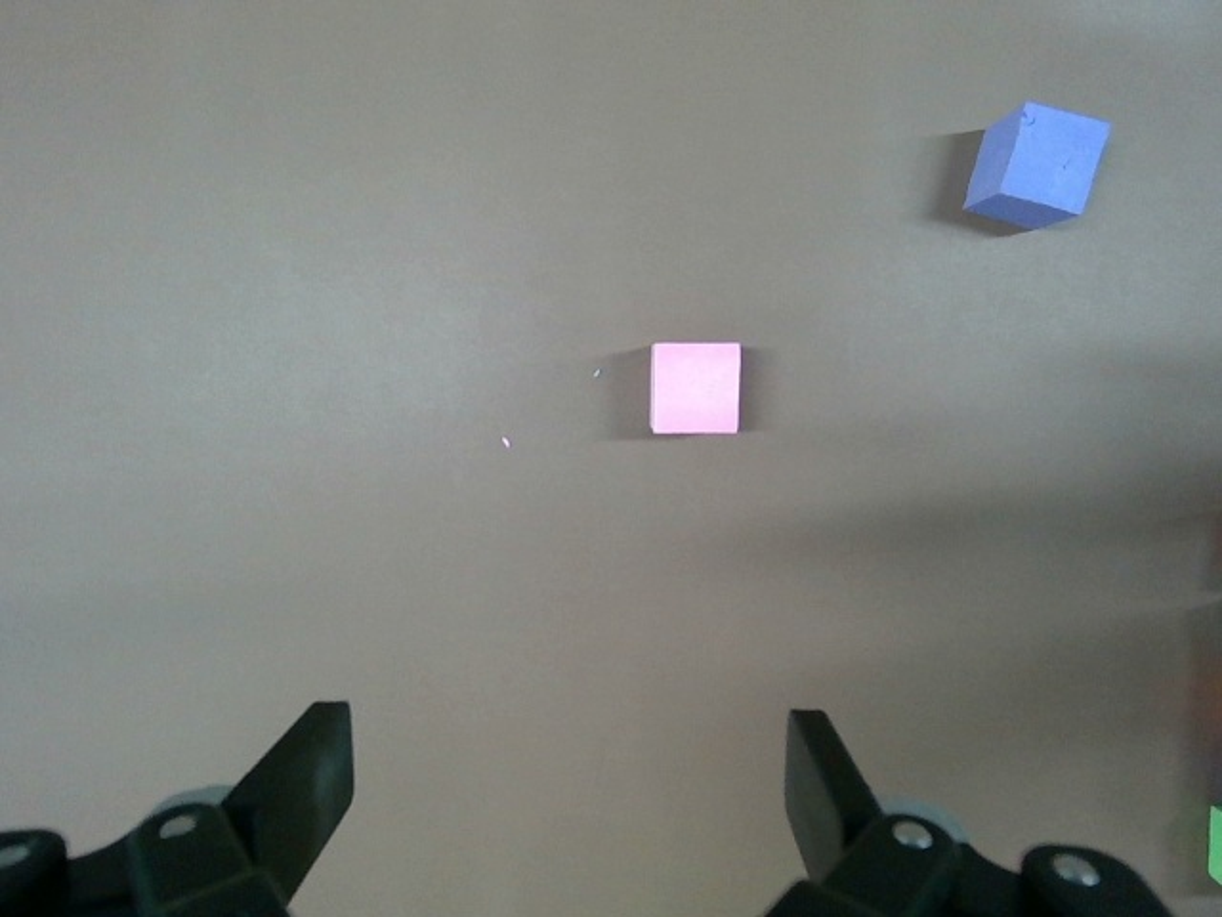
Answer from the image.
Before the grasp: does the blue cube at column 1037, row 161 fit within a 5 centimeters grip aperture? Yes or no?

No

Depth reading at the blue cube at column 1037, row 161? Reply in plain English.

Measured from the camera, the blue cube at column 1037, row 161 is 49.8 centimeters away.

